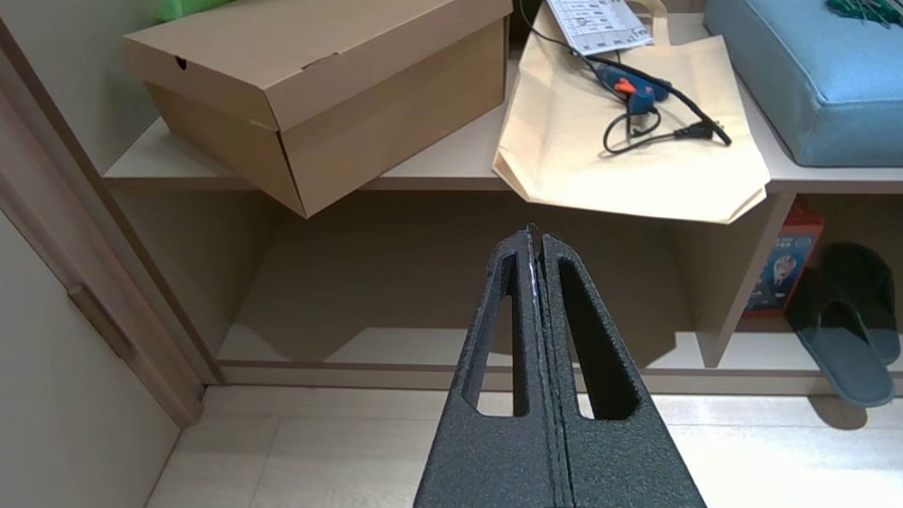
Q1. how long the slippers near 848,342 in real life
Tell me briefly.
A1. 8.6 in, roughly.

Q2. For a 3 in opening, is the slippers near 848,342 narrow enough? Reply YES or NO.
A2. NO

